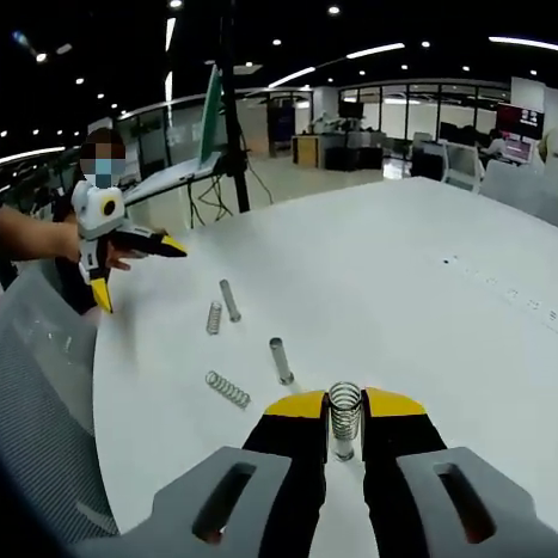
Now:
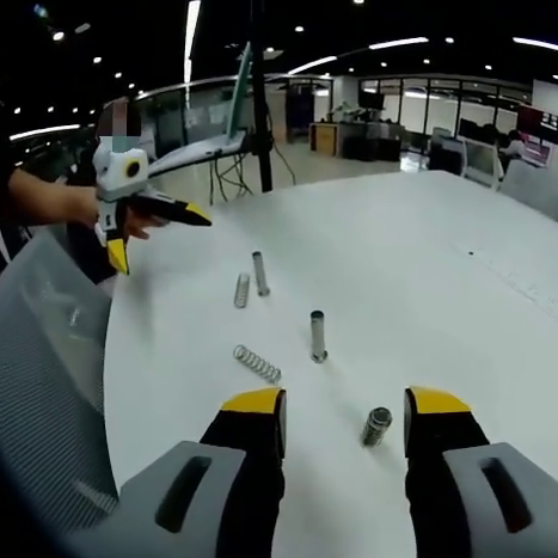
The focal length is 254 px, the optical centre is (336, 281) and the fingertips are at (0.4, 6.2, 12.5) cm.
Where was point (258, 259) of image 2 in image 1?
[226, 287]
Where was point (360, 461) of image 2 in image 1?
[336, 472]
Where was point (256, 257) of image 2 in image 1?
[224, 285]
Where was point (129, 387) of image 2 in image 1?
[118, 412]
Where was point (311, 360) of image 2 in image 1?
[279, 383]
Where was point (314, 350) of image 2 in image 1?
[281, 374]
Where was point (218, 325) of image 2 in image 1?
[193, 352]
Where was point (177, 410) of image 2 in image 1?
[161, 433]
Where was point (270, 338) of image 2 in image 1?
[240, 363]
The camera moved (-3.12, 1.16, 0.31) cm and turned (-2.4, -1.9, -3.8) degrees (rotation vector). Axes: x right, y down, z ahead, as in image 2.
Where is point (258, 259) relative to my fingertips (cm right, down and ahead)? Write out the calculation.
Match in image 1: (226, 287)
Lens distortion: too large to triangulate
Depth by eye: about 28.1 cm
Right of the camera: about -8.8 cm
Down from the camera: about -2.5 cm
From the fingertips = (right, down, depth) - fingertips = (-8.8, -2.5, 28.1) - (0.4, 6.2, 12.5) = (-9.2, -8.7, 15.6) cm
Between the fingers? no
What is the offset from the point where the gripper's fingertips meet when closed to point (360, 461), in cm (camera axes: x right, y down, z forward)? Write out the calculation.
Match in image 1: (336, 472)
Lens distortion: too large to triangulate
Depth by eye: about 16.0 cm
Right of the camera: about 1.9 cm
Down from the camera: about 13.9 cm
From the fingertips = (right, down, depth) - fingertips = (1.9, 13.9, 16.0) - (0.4, 6.2, 12.5) = (1.5, 7.7, 3.5) cm
Between the fingers? no
